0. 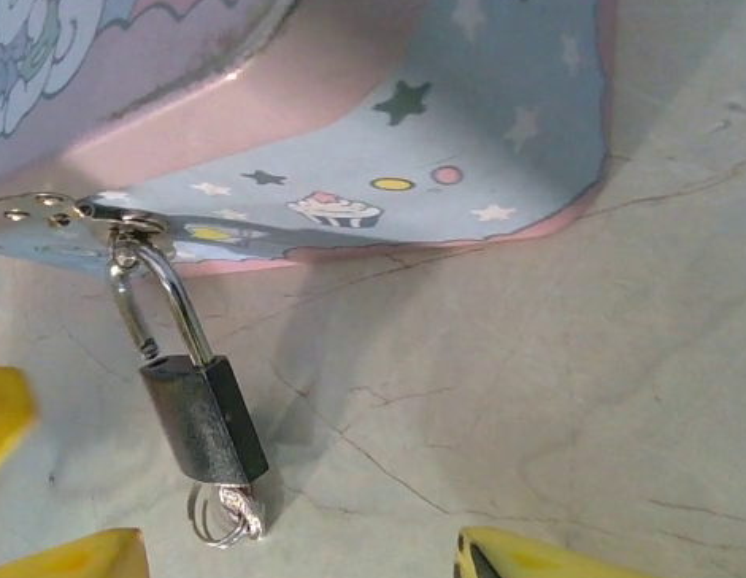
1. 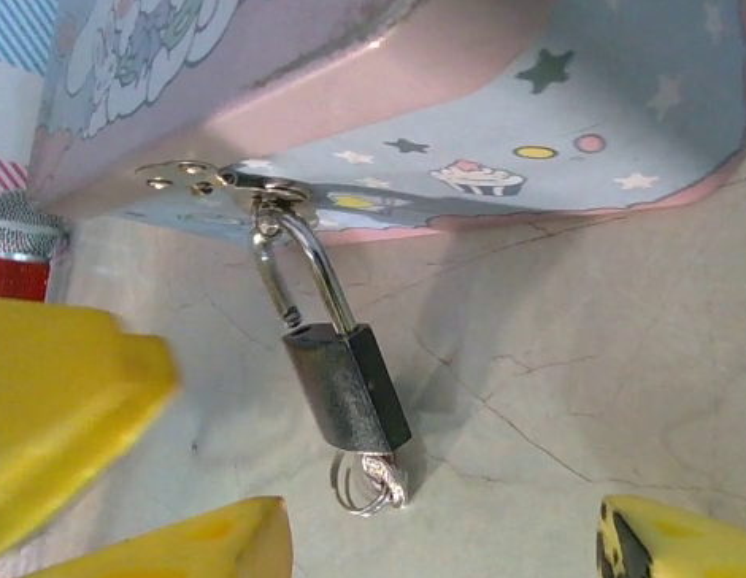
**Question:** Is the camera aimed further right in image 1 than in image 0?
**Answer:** no

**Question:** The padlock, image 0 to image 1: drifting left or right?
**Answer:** right

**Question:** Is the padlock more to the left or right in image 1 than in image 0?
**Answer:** right

